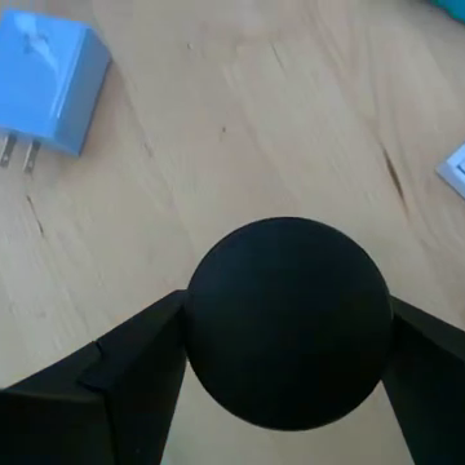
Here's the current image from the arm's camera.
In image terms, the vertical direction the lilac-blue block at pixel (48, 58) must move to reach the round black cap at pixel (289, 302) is down.
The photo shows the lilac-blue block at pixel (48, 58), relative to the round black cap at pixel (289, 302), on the left.
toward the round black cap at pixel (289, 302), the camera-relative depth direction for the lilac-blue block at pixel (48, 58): closer
